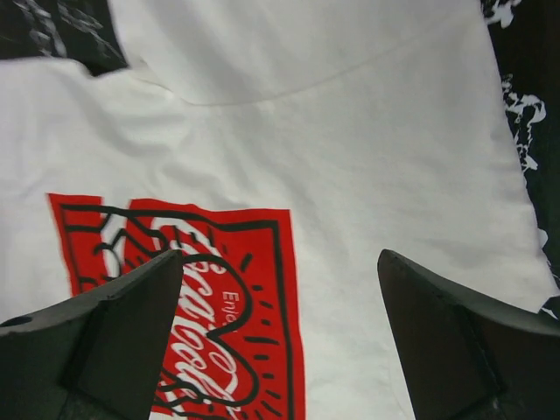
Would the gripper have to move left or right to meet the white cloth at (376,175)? right
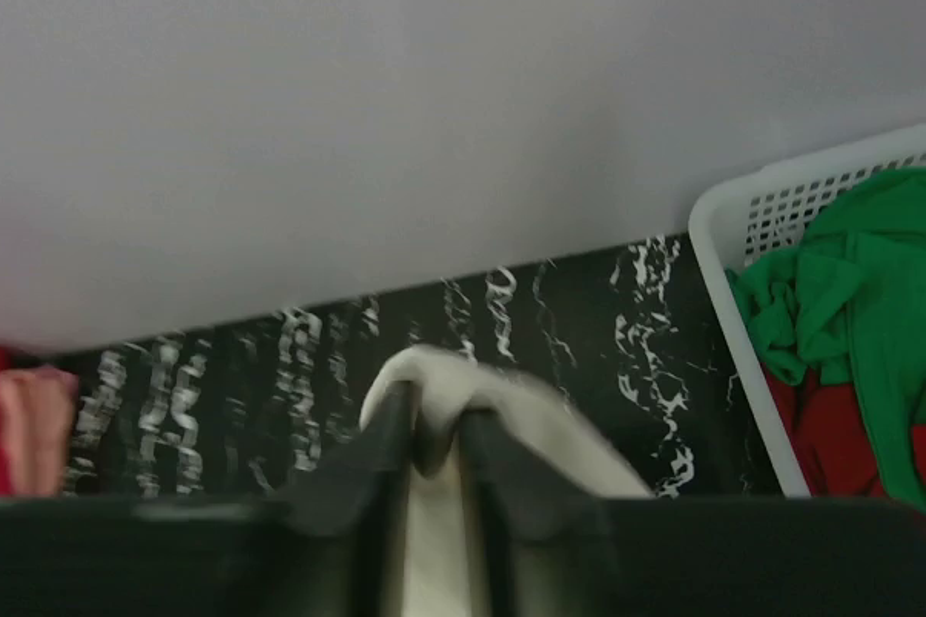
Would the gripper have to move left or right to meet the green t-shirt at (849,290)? right
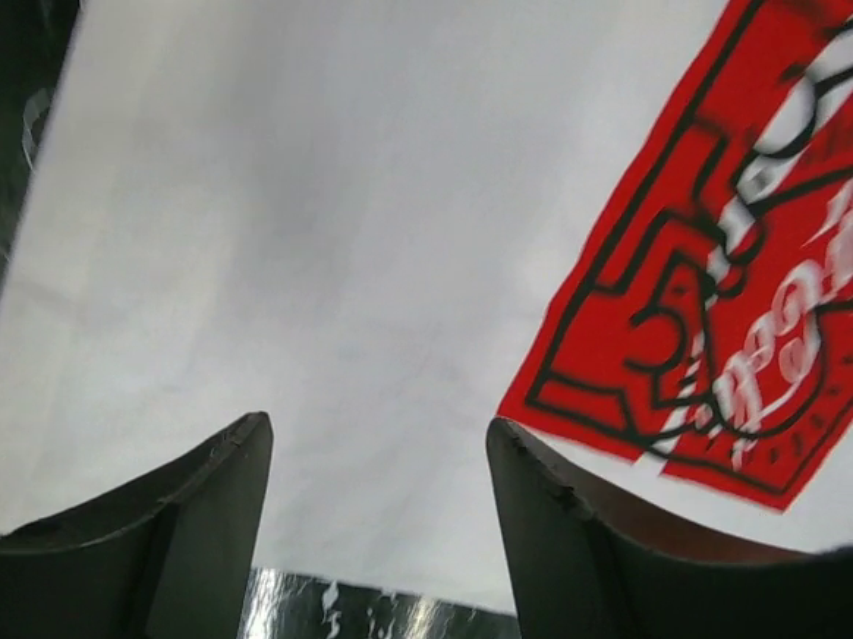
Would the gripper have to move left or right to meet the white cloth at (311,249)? left
